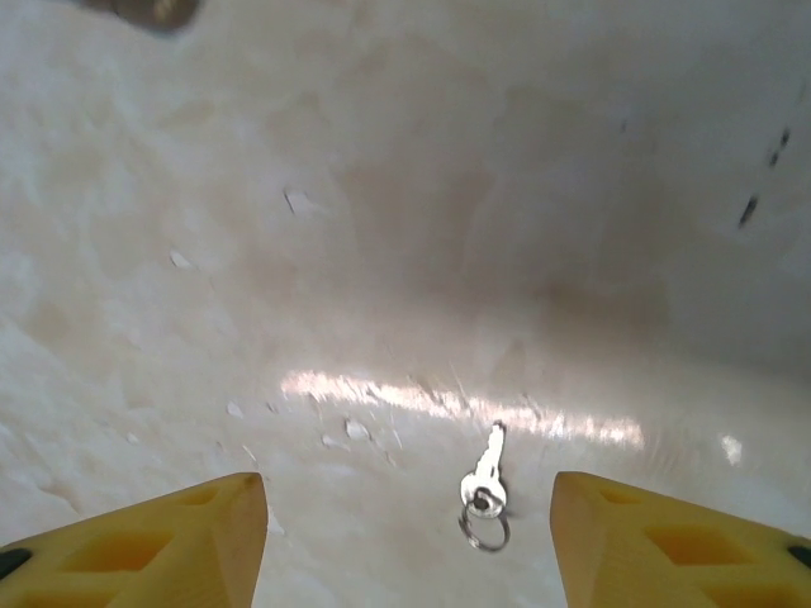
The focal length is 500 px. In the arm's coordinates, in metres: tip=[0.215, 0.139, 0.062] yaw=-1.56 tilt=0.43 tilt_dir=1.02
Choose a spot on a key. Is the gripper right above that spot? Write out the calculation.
Key: at (484, 479)
Where the gripper would land: (475, 394)
Error right in the picture ≈ 0.004 m
Error up in the picture ≈ -0.027 m
Picture right, in the arm's axes = (cos(yaw), sin(yaw)) = (cos(-1.56), sin(-1.56)) = (0.011, -1.000)
Picture up, in the arm's axes = (-sin(yaw), cos(yaw)) = (1.000, 0.011)
Move = error right × picture right + error up × picture up = 0.004 × (0.011, -1.000) + (-0.027) × (1.000, 0.011) = (-0.027, -0.004) m
New position = tip + move = (0.215, 0.139) + (-0.027, -0.004) = (0.188, 0.135) m
Length of the move = √((-0.027)² + (-0.004)²) = 0.027 m
Lined up (within 0.02 m)? 0.027 ≥ 0.02, so no
